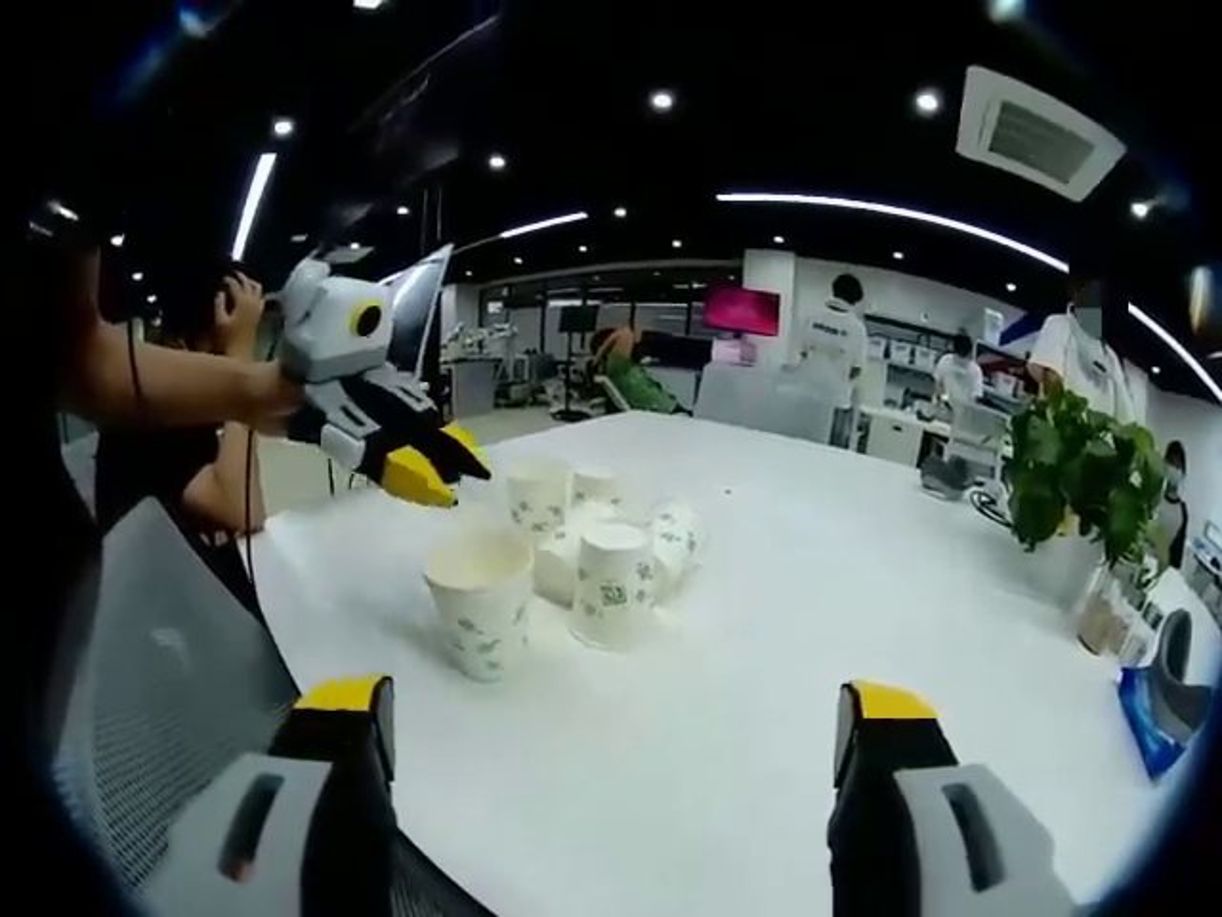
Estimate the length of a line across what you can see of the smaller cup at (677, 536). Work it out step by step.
Actual size ≈ 7.7 cm
Opposite edges: (673, 504), (683, 584)
Size in the image = sqrt((683 - 673)^2 + (584 - 504)^2) = 81 px
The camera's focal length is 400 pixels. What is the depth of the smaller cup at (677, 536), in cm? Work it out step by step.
Distance = focal length * actual size / size in the image = 400 * 7.7 / 81 = 38.0 cm
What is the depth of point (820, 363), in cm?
209.7
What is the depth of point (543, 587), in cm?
35.4
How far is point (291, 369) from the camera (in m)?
0.206
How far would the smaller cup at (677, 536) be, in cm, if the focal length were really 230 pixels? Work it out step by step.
Distance = focal length * actual size / size in the image = 230 * 7.7 / 81 = 21.9 cm
